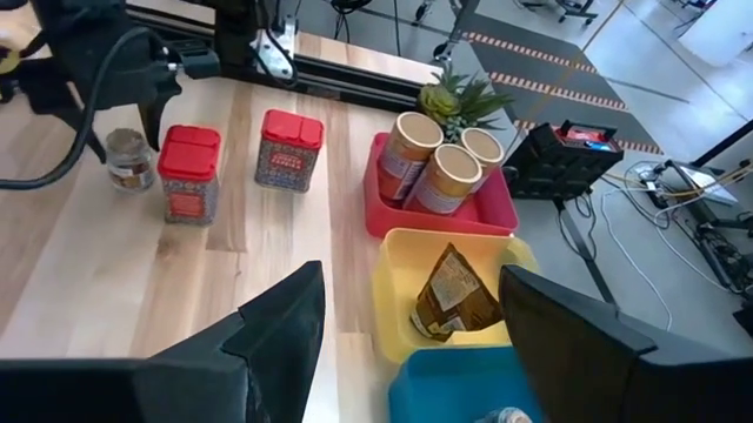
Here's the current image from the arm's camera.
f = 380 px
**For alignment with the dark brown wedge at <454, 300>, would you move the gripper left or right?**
Confirmed: right.

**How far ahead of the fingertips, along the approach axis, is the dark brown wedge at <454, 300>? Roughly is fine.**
The dark brown wedge at <454, 300>: 9 in.

